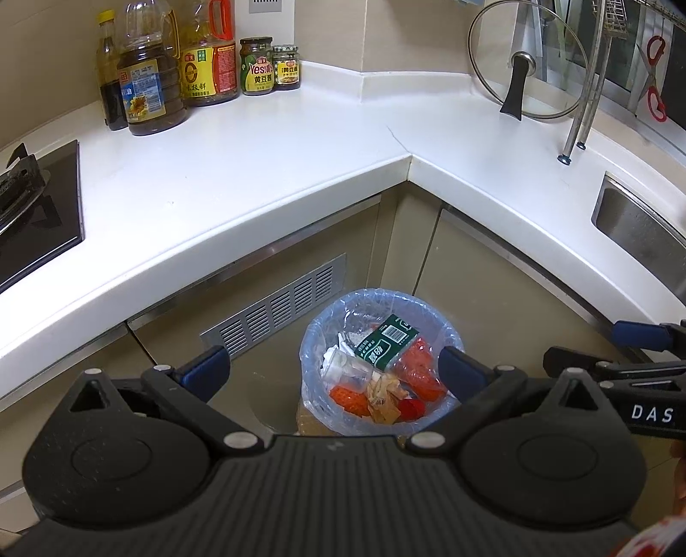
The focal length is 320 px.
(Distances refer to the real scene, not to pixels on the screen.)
The distance separating pixel <358, 336> and pixel <160, 320> is roughly 0.296 m.
The distance between the lens and pixel <589, 337> is 0.296 m.
Pixel <112, 363> lies at roughly 0.260 m from the camera.
Comparing how far pixel <358, 336> and pixel <441, 190> are from the camera, the farther is pixel <358, 336>.
The distance from pixel <589, 337> to pixel <441, 190> is 0.265 m.
The distance between the camera and pixel <160, 320> comes out to 0.284 m.
The estimated depth of pixel <311, 309> from the camera is 0.475 m.
Pixel <415, 131> sits 0.445 m from the camera.
